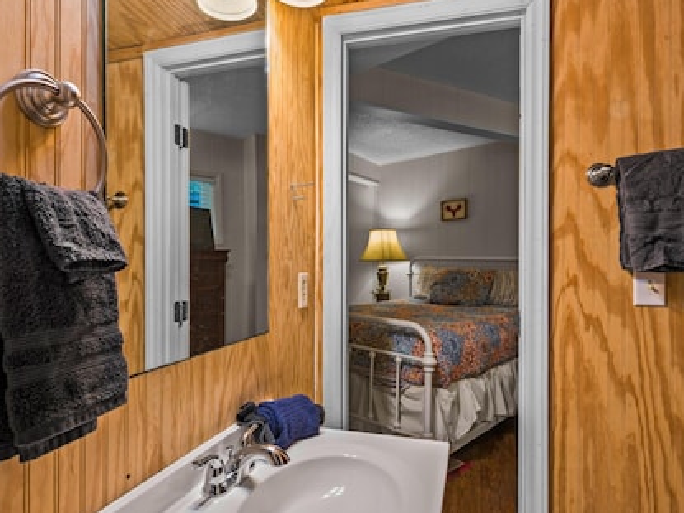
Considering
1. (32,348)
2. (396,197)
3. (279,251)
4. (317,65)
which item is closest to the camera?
(32,348)

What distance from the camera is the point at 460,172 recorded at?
3.88 meters

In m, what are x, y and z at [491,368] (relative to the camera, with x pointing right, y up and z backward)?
(0.87, -0.65, -2.77)

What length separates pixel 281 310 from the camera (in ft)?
4.35

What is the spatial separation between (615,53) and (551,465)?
3.69 ft

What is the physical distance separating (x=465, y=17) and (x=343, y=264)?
807 millimetres

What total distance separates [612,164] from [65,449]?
4.43 feet

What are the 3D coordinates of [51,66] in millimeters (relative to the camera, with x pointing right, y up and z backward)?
(-383, 250, -643)

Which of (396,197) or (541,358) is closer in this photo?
(541,358)

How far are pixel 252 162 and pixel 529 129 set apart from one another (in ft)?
2.49

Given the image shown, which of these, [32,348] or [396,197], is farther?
[396,197]

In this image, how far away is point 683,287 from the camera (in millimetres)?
1221

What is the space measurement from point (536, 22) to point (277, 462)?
1286mm

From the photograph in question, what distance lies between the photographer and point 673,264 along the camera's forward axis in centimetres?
105

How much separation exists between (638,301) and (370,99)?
1.98 metres

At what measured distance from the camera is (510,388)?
2.96m

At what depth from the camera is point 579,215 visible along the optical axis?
1305 millimetres

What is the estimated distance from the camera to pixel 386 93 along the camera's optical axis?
2896mm

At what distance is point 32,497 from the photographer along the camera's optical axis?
607 mm

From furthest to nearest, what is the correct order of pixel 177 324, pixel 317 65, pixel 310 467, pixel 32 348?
pixel 317 65, pixel 310 467, pixel 177 324, pixel 32 348

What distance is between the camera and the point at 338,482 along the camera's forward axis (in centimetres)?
108

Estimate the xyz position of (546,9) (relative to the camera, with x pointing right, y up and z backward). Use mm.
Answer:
(554, 668, -1318)

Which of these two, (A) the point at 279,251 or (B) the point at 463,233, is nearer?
(A) the point at 279,251
